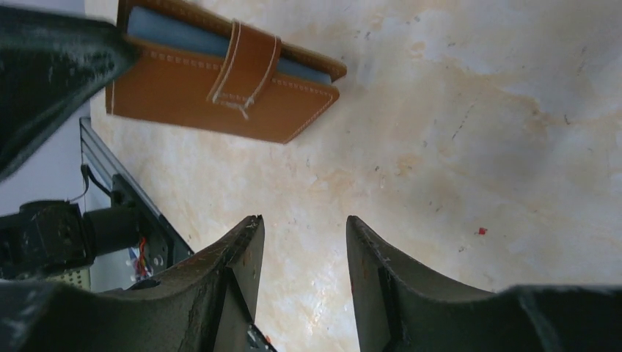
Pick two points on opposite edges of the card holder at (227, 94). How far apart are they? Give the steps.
Physical size ≈ 9.2 cm
Edges: (141, 56), (337, 89)
Apparent size = sqrt((337 - 141)^2 + (89 - 56)^2) = 199 px
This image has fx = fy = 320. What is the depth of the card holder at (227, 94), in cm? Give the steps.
Depth = focal length * physical size / apparent size = 320 * 9.2 / 199 = 14.8 cm
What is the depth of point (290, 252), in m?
0.25
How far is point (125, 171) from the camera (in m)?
0.49
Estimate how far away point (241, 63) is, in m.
0.13
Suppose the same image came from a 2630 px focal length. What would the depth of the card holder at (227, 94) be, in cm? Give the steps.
Depth = focal length * physical size / apparent size = 2630 * 9.2 / 199 = 121.6 cm
